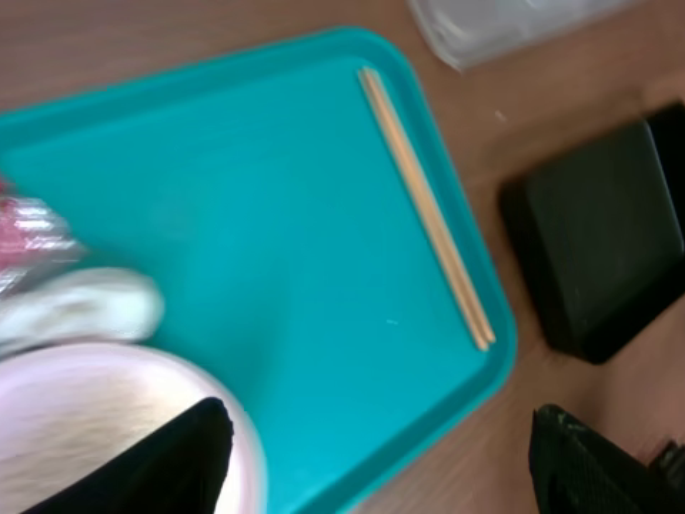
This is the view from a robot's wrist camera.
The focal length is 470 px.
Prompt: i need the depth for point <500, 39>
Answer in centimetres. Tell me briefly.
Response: The range from the camera to point <500, 39> is 40.6 centimetres.

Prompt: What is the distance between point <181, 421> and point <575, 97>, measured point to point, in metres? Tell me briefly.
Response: As the crow flies, point <181, 421> to point <575, 97> is 0.496 metres.

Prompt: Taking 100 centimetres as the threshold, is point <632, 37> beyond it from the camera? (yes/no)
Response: no

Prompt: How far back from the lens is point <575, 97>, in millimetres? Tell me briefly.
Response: In this image, the depth of point <575, 97> is roughly 454 millimetres.

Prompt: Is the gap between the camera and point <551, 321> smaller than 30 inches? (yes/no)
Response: yes

